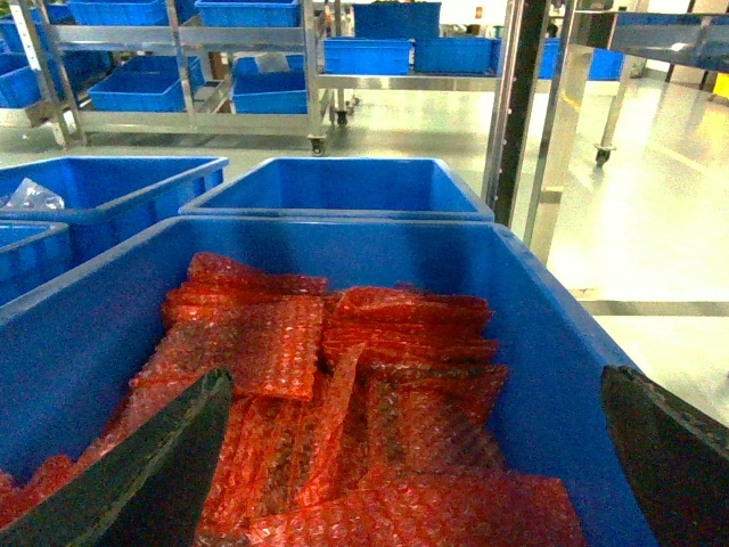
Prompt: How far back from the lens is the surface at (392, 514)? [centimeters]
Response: The surface at (392, 514) is at a depth of 22.3 cm.

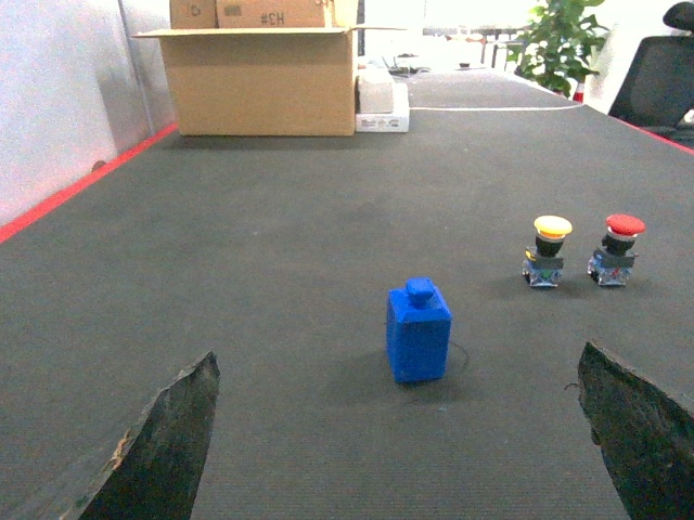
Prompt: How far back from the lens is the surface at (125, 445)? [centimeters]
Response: The surface at (125, 445) is at a depth of 6.9 cm.

